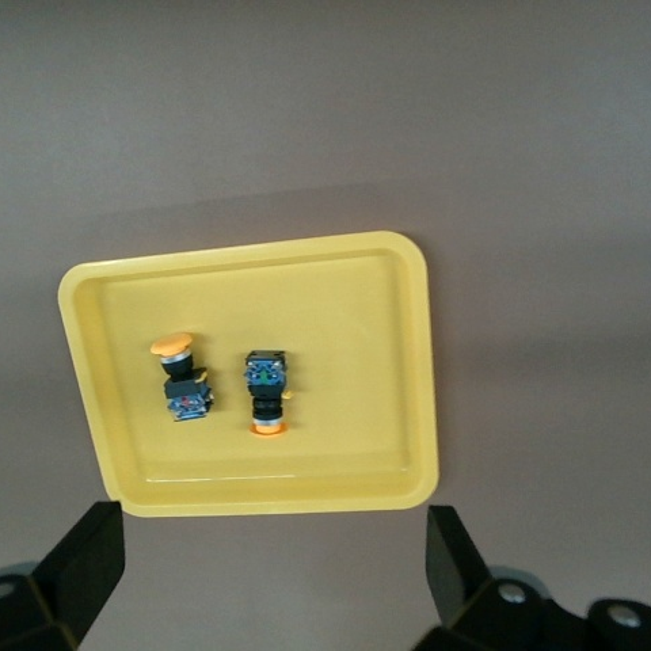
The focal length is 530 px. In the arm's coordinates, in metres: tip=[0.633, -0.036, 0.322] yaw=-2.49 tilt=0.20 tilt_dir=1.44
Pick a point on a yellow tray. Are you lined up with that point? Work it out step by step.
Yellow tray: at (341, 301)
Spot straight below the gripper: (350, 302)
Offset right in the image ≈ -0.008 m
Offset up in the image ≈ 0.001 m
Image right, in the arm's axes = (cos(yaw), sin(yaw)) = (cos(-2.49), sin(-2.49)) = (-0.795, -0.606)
Image up, in the arm's axes = (-sin(yaw), cos(yaw)) = (0.606, -0.795)
Move = offset right × image right + offset up × image up = -0.008 × (-0.795, -0.606) + 0.001 × (0.606, -0.795) = (0.007, 0.004) m
Target = tip + move = (0.633, -0.036) + (0.007, 0.004) = (0.640, -0.032) m
Distance to move = √(0.007² + 0.004²) = 0.008 m
Lined up (within 0.02 m)? 0.008 < 0.02, so yes
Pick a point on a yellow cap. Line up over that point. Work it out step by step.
Yellow cap: at (171, 345)
Spot straight below the gripper: (350, 302)
Offset right in the image ≈ -0.159 m
Offset up in the image ≈ -0.036 m
Image right, in the arm's axes = (cos(yaw), sin(yaw)) = (cos(-2.49), sin(-2.49)) = (-0.795, -0.606)
Image up, in the arm's axes = (-sin(yaw), cos(yaw)) = (0.606, -0.795)
Move = offset right × image right + offset up × image up = -0.159 × (-0.795, -0.606) + (-0.036) × (0.606, -0.795) = (0.105, 0.125) m
Target = tip + move = (0.633, -0.036) + (0.105, 0.125) = (0.738, 0.089) m
Distance to move = √(0.105² + 0.125²) = 0.163 m
Lined up before the move (within 0.02 m)? 0.163 ≥ 0.02, so no
